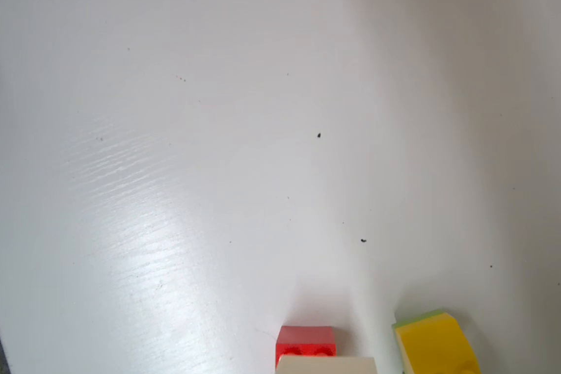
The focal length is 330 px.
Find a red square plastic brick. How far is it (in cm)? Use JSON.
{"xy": [299, 339], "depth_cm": 18.1}
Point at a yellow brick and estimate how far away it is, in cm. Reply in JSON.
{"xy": [440, 360], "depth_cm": 16.7}
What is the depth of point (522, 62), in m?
0.22
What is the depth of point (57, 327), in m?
0.20
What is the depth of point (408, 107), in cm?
21.8
